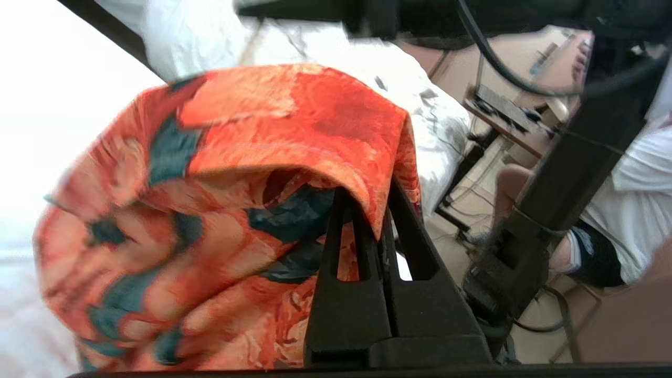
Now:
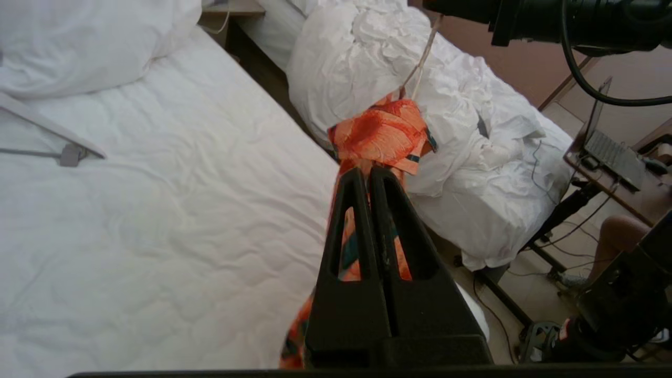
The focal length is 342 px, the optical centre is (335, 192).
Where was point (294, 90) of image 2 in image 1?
[154, 50]
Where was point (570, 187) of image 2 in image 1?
[467, 142]
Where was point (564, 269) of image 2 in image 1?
[467, 228]
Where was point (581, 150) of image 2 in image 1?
[475, 97]
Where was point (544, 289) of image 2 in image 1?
[454, 250]
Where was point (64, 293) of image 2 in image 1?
out of view
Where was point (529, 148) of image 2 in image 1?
[426, 106]
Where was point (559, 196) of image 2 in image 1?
[460, 150]
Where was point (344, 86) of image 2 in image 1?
[217, 41]
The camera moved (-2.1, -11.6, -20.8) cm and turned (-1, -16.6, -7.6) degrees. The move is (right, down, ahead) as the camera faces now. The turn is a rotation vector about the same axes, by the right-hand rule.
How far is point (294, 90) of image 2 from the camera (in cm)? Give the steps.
Same point in image 1: (154, 50)
Lens distortion: small
With the camera's turn undone = (154, 50) rotated by (1, 16.6, 7.6) degrees = (284, 42)
Shift in y = 42 - 90 = -48 px
Pixels from centre = 42 - 192 = -150 px
Depth = (focal length · move down - pixels from centre · move ahead) / shift = (342 · (-11.6) - (-150) · (-20.8)) / (-48) = (-3967.2 - 3120) / (-48) = -7087.2 / (-48) = 147.7 cm
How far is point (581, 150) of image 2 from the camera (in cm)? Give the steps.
Same point in image 1: (475, 97)
Lens distortion: small
With the camera's turn undone = (475, 97) rotated by (1, 16.6, 7.6) degrees = (627, 102)
Shift in y = 102 - 150 = -48 px
Pixels from centre = 102 - 192 = -90 px
Depth = (focal length · move down - pixels from centre · move ahead) / shift = (342 · (-11.6) - (-90) · (-20.8)) / (-48) = (-3967.2 - 1872) / (-48) = -5839.2 / (-48) = 121.6 cm
